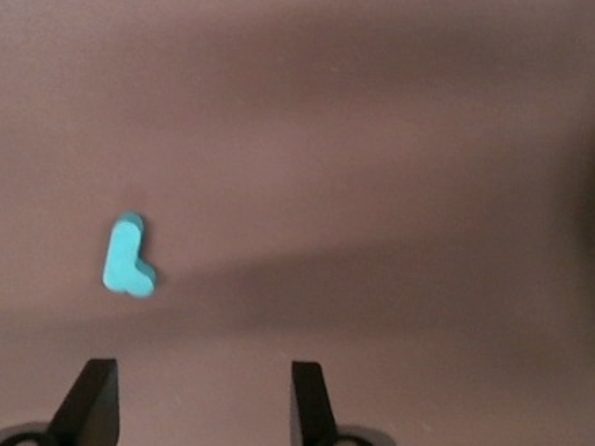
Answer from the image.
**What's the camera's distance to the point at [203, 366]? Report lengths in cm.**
23.0cm or so.

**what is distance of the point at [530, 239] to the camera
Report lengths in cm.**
21.9cm or so.

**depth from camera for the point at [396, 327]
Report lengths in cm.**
23.0cm, roughly.

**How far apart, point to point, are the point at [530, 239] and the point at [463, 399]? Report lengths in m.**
Straight line: 0.067m.

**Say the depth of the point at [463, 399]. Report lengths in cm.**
The point at [463, 399] sits about 24.5cm away.

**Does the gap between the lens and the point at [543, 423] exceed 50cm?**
No

